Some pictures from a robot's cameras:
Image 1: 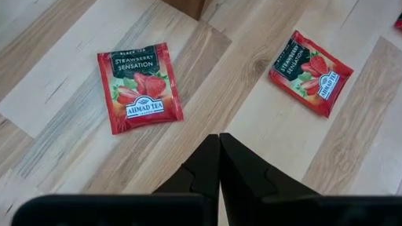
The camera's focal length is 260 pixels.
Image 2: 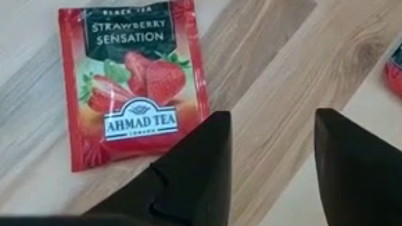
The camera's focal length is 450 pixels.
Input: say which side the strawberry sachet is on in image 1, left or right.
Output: left
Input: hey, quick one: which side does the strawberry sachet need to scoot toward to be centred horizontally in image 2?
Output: right
